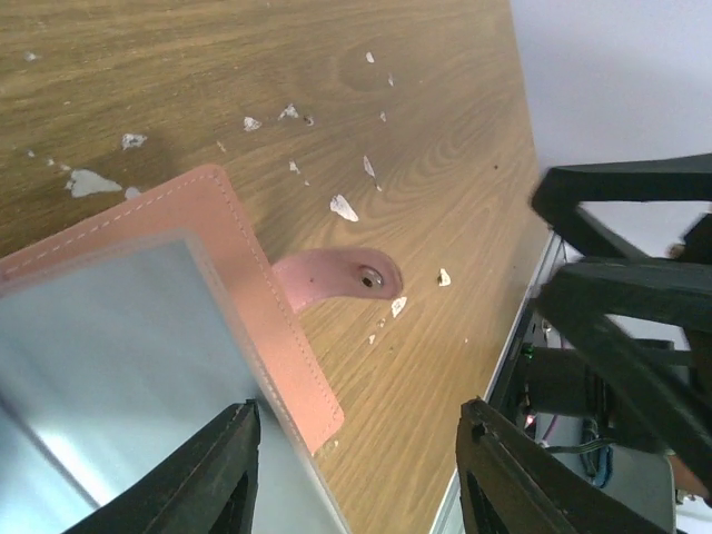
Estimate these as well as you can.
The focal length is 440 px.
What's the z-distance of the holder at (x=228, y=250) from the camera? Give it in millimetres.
It's about 126 millimeters away.
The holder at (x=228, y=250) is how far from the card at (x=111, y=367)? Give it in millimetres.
It's about 44 millimeters.
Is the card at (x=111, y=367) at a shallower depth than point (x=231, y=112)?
yep
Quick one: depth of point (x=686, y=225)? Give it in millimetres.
The depth is 556 millimeters.
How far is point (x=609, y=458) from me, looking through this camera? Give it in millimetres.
It's about 749 millimeters away.
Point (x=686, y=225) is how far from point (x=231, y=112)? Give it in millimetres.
It comes to 618 millimeters.
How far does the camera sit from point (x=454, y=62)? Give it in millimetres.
I'd say 340 millimeters.
